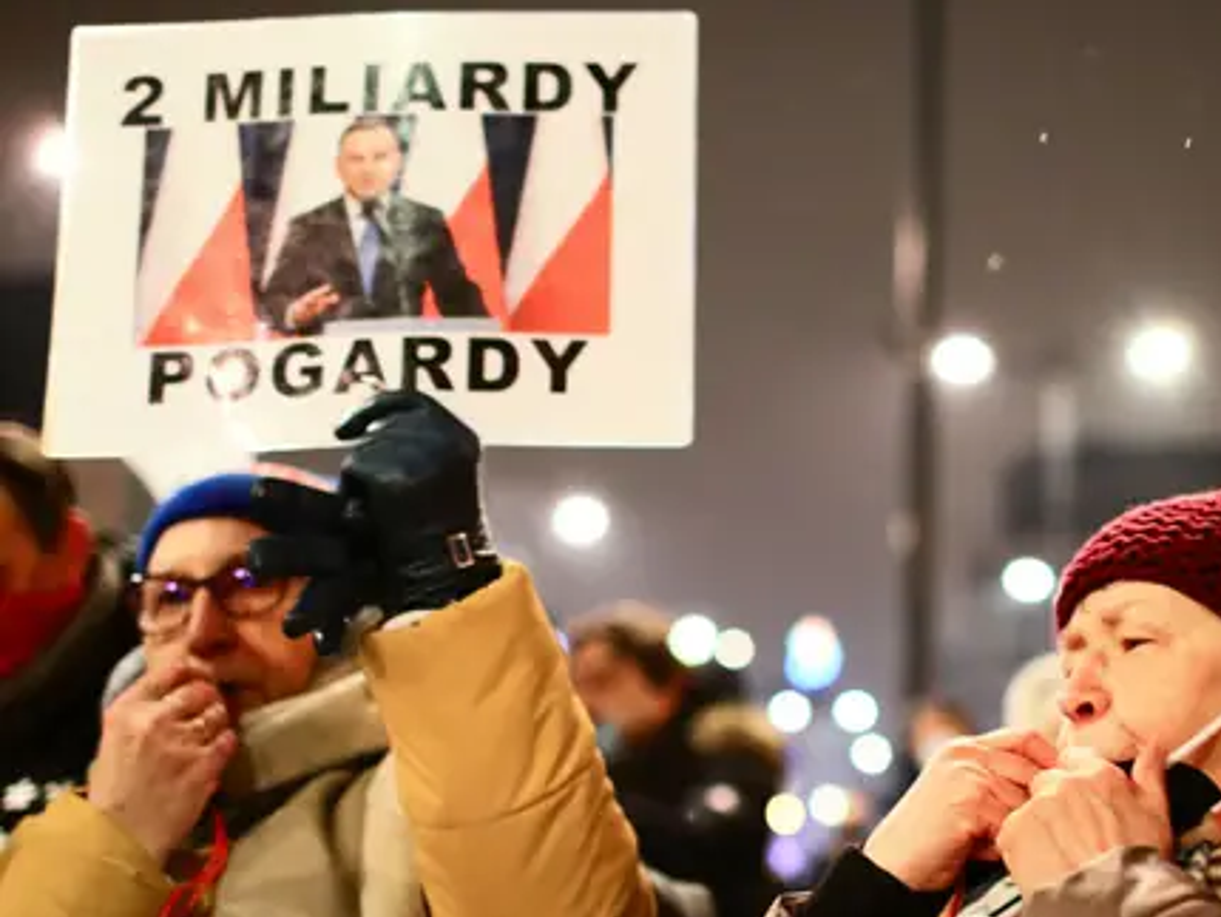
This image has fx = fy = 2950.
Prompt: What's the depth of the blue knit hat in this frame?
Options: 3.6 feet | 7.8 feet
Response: 7.8 feet

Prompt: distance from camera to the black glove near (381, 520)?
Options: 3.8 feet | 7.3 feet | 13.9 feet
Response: 7.3 feet

